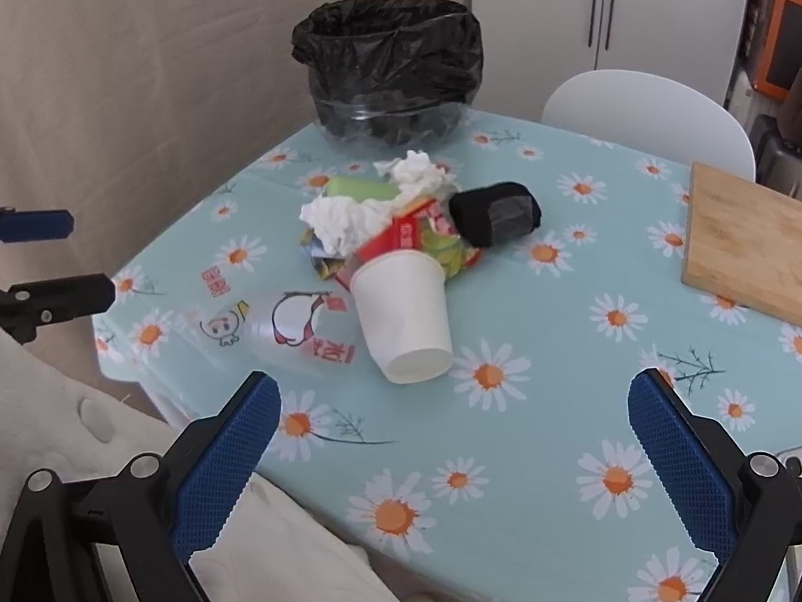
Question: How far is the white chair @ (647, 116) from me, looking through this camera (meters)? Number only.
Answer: 0.654

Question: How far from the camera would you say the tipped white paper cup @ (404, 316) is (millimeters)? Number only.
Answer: 315

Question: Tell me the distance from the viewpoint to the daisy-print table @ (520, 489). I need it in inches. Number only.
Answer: 10.5

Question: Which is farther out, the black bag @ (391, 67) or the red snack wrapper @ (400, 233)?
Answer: black bag

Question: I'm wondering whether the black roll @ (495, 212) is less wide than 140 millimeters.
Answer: Yep.

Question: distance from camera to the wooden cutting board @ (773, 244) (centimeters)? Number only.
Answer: 41.7

